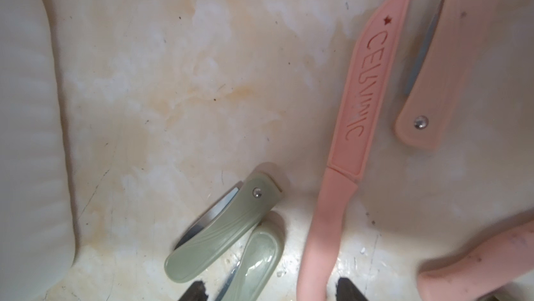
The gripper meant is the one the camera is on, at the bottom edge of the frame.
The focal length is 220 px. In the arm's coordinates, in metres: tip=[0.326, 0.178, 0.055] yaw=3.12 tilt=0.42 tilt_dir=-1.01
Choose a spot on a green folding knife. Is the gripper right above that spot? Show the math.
Green folding knife: pixel (248, 278)
Going straight down, the gripper lands at: (282, 256)
Gap right in the picture ≈ -0.023 m
Gap up in the picture ≈ -0.016 m
Picture right, in the arm's axes = (cos(yaw), sin(yaw)) = (cos(3.12), sin(3.12)) = (-1.000, 0.022)
Picture up, in the arm's axes = (-sin(yaw), cos(yaw)) = (-0.022, -1.000)
Move = gap right × picture right + gap up × picture up = -0.023 × (-1.000, 0.022) + (-0.016) × (-0.022, -1.000) = (0.023, 0.015) m
Goal = tip + move = (0.326, 0.178) + (0.023, 0.015) = (0.349, 0.193) m
Distance to move = √(0.023² + 0.015²) = 0.027 m
Lined up (within 0.02 m)? 0.027 ≥ 0.02, so no
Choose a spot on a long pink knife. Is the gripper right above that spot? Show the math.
Long pink knife: pixel (349, 136)
Going straight down, the gripper lands at: (282, 256)
Gap right in the picture ≈ 0.035 m
Gap up in the picture ≈ 0.068 m
Picture right, in the arm's axes = (cos(yaw), sin(yaw)) = (cos(3.12), sin(3.12)) = (-1.000, 0.022)
Picture up, in the arm's axes = (-sin(yaw), cos(yaw)) = (-0.022, -1.000)
Move = gap right × picture right + gap up × picture up = 0.035 × (-1.000, 0.022) + 0.068 × (-0.022, -1.000) = (-0.036, -0.067) m
Goal = tip + move = (0.326, 0.178) + (-0.036, -0.067) = (0.290, 0.111) m
Distance to move = √((-0.036)² + (-0.067)²) = 0.076 m
Lined up (within 0.02 m)? 0.076 ≥ 0.02, so no
